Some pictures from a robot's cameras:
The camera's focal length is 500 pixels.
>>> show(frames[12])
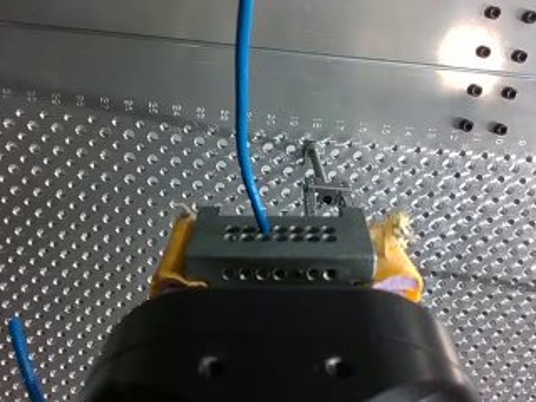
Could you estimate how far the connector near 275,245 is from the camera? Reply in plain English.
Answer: The connector near 275,245 is at a depth of 12.0 cm.
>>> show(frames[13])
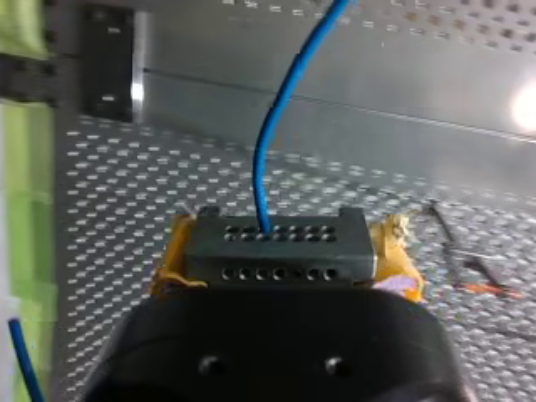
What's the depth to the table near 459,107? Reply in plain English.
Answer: Along the camera's viewing axis, the table near 459,107 is 43.4 cm out.
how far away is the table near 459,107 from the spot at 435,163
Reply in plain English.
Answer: The distance from the spot at 435,163 to the table near 459,107 is 5.2 cm.
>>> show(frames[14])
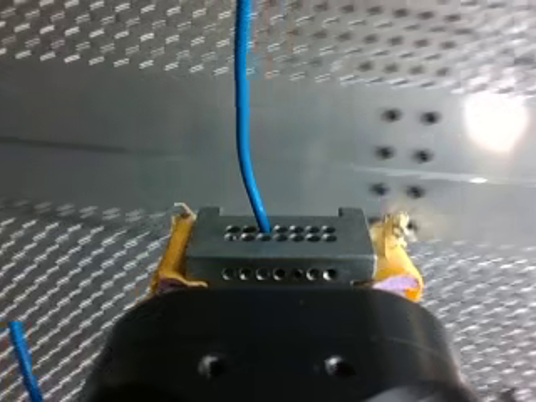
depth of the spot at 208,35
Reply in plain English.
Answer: In this image, the depth of the spot at 208,35 is roughly 39.6 cm.
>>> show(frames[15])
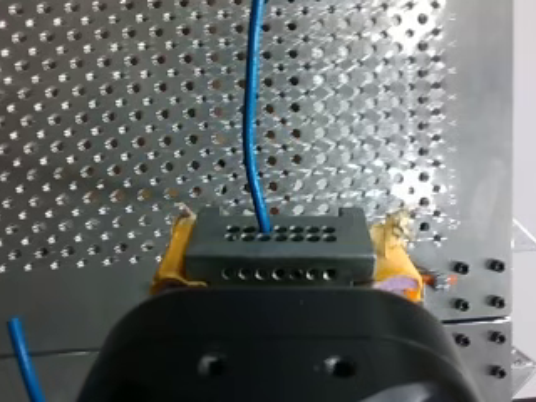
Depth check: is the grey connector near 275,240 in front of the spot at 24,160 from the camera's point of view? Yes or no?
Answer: yes
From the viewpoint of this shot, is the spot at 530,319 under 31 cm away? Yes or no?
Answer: no
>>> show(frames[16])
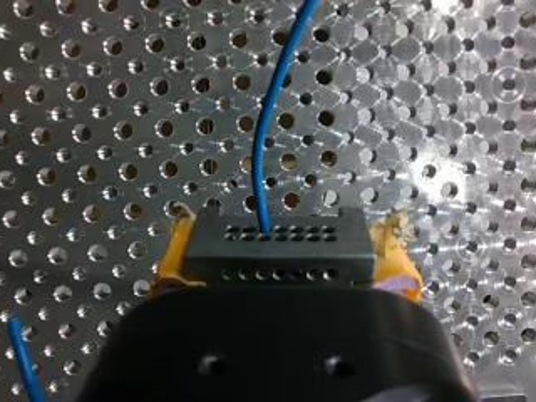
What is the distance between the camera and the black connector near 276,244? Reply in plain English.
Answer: Measured from the camera, the black connector near 276,244 is 12.0 cm away.
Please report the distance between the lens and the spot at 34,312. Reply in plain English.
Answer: The spot at 34,312 appears at a camera distance of 26.4 cm.
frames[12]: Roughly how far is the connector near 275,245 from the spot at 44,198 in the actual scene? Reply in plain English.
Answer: A string stretched from the connector near 275,245 to the spot at 44,198 would measure 39.1 cm.
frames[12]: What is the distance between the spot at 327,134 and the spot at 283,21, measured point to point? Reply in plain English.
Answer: distance from the spot at 327,134 to the spot at 283,21 is roughly 10.0 cm
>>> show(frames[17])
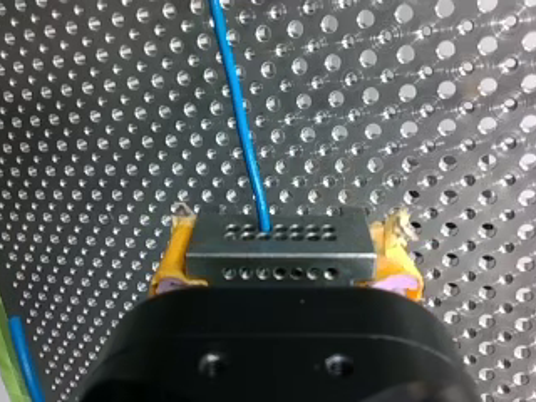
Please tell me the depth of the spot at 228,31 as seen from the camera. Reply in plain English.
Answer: Relative to the camera, the spot at 228,31 sits at a depth of 29.7 cm.
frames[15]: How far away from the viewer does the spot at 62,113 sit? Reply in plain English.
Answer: By my estimate, the spot at 62,113 is 38.6 cm from the camera.
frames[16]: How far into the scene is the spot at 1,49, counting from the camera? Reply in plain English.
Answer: Measured from the camera, the spot at 1,49 is 24.8 cm away.
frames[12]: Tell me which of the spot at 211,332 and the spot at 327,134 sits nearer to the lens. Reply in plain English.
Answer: Of the spot at 211,332 and the spot at 327,134, the camera is closer to the spot at 211,332.
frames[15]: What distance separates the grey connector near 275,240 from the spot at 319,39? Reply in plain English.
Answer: The segment joining the grey connector near 275,240 and the spot at 319,39 has a length of 30.3 cm.
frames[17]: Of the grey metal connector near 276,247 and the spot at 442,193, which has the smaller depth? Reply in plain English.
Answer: Between the grey metal connector near 276,247 and the spot at 442,193, the one that comes first in depth is the grey metal connector near 276,247.
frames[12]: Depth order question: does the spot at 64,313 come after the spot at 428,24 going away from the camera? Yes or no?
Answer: yes
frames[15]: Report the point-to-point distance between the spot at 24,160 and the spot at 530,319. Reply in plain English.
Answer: The spot at 530,319 lies at a distance from the spot at 24,160 of about 44.8 cm.
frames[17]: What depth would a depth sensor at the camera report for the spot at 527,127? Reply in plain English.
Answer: Looking through the camera, the spot at 527,127 is about 25.3 cm away.
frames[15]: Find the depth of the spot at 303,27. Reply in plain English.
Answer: Seen from the camera, the spot at 303,27 lies at a depth of 38.8 cm.
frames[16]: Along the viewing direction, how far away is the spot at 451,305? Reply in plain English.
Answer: Measured from the camera, the spot at 451,305 is 26.4 cm away.
